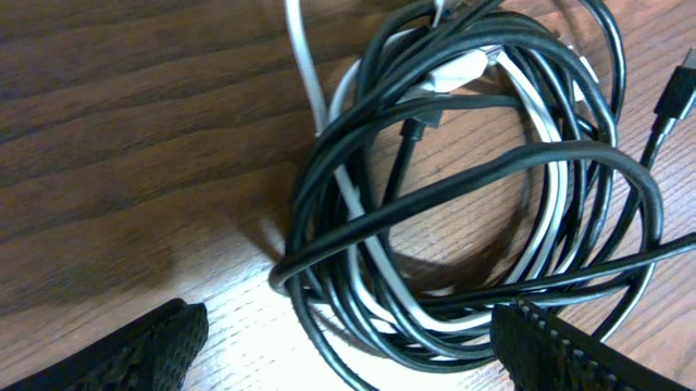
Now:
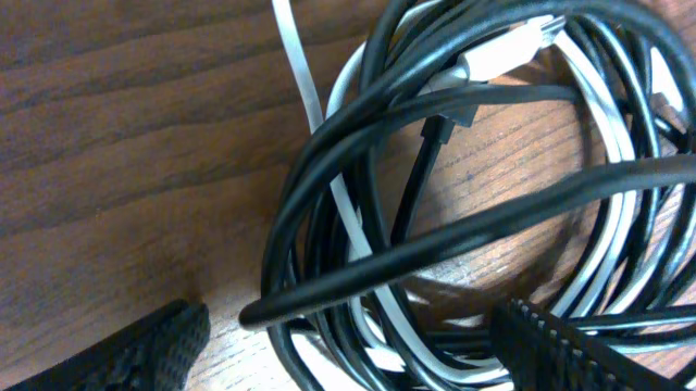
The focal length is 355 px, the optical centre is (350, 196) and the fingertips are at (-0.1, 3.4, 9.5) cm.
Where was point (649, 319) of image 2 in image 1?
[582, 275]
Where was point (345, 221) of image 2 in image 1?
[346, 198]
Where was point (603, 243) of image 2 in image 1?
[545, 221]
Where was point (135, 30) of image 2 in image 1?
[170, 54]
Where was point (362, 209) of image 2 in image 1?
[360, 187]
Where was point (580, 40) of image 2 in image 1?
[518, 61]
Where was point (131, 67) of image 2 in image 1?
[166, 84]
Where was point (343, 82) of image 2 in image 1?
[338, 93]
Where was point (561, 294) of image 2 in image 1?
[516, 264]
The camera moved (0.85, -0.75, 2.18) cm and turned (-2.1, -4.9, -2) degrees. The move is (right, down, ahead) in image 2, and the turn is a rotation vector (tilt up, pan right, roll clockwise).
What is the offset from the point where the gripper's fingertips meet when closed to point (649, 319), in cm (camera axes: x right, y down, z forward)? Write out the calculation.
Match in image 1: (582, 275)
Lens distortion: small
With the camera's turn undone = (582, 275) rotated by (2.1, 4.9, 2) degrees = (623, 275)
Parallax in y = 275 - 319 = -44 px
Pixels from centre = 275 - 196 = 79 px
Depth = (focal length * move down - pixels from centre * move ahead) / parallax = (355 * (-0.75) - 79 * 2.18) / (-44) = (-266.25 - 172.22) / (-44) = -438.47 / (-44) = 10.0 cm
Right of the camera = (x - centre x) * depth / focal length = (649 - 350) * 10.0 / 355 = 8.4 cm
Down from the camera = (y - centre y) * depth / focal length = (319 - 196) * 10.0 / 355 = 3.5 cm
From the fingertips = (right, down, depth) - fingertips = (8.4, 3.5, 10.0) - (-0.1, 3.4, 9.5) = (8.5, 0.1, 0.5) cm
Would the fingertips close on that exact spot? no
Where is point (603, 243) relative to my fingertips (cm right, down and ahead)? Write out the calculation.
Match in image 1: (545, 221)
Lens distortion: small
With the camera's turn undone = (545, 221) rotated by (2.1, 4.9, 2) degrees = (585, 217)
Parallax in y = 217 - 243 = -26 px
Pixels from centre = 217 - 196 = 21 px
Depth = (focal length * move down - pixels from centre * move ahead) / parallax = (355 * (-0.75) - 21 * 2.18) / (-26) = (-266.25 - 45.78) / (-26) = -312.03 / (-26) = 12.0 cm
Right of the camera = (x - centre x) * depth / focal length = (603 - 350) * 12.0 / 355 = 8.6 cm
Down from the camera = (y - centre y) * depth / focal length = (243 - 196) * 12.0 / 355 = 1.6 cm
From the fingertips = (right, down, depth) - fingertips = (8.6, 1.6, 12.0) - (-0.1, 3.4, 9.5) = (8.7, -1.8, 2.5) cm
Would the fingertips close on that exact spot? no
